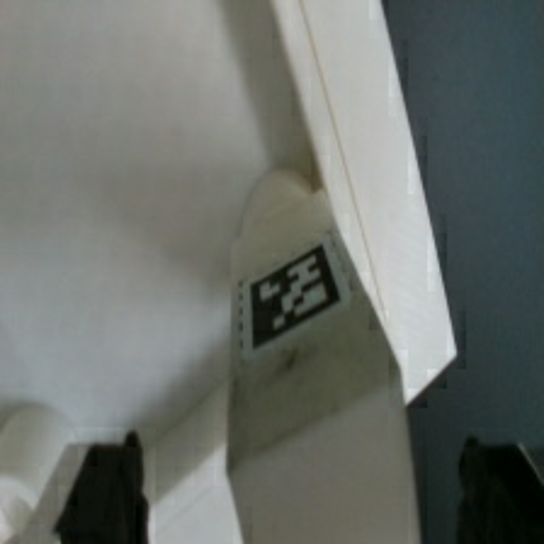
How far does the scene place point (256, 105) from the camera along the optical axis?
13.9 centimetres

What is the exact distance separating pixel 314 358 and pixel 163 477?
0.097 metres

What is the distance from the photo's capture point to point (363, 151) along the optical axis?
121mm

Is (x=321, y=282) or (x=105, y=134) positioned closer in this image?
(x=321, y=282)

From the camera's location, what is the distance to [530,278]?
172 millimetres

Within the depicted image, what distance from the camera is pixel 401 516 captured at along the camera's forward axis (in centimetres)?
7.0

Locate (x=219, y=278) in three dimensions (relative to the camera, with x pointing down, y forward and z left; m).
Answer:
(0.002, 0.152, 0.022)

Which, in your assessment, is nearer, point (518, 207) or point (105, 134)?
point (105, 134)

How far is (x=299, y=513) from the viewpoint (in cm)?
6.9

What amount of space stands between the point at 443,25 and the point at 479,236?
0.176 feet

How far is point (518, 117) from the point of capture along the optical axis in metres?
0.156

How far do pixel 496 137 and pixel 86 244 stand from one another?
6.41 inches

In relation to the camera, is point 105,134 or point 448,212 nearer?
point 105,134

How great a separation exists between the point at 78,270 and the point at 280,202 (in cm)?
7.8

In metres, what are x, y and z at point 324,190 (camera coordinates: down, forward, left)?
(-0.014, 0.126, -0.016)

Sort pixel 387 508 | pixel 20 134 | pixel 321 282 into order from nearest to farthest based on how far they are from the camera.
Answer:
pixel 387 508 < pixel 321 282 < pixel 20 134

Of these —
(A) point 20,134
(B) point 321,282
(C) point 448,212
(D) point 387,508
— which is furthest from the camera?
(C) point 448,212

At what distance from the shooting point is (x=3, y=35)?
0.414 feet

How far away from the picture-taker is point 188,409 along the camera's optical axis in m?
0.163

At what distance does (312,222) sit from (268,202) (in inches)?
0.94

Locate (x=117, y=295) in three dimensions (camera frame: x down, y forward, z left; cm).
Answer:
(0.6, 14.9, 6.1)

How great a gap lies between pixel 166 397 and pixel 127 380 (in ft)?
0.052

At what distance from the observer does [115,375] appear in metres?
0.156
